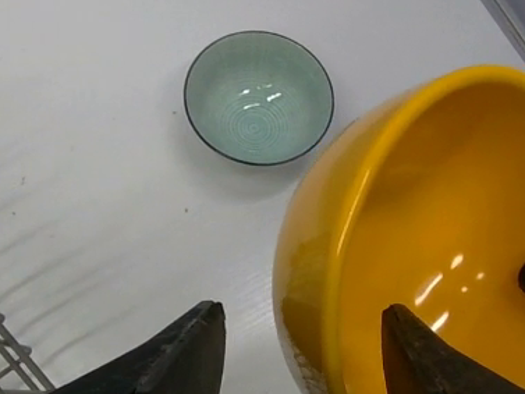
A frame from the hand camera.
Operator: If the plain orange-yellow bowl seen at (422,210) were knocked straight sideways toward the farther of the photo's left and right edges, which edge would it head for, left or right?
Robot: left
Operator: If you pull the plain orange-yellow bowl seen at (422,210) toward the centre of the photo, on which side of it are you, left or right?
Robot: left
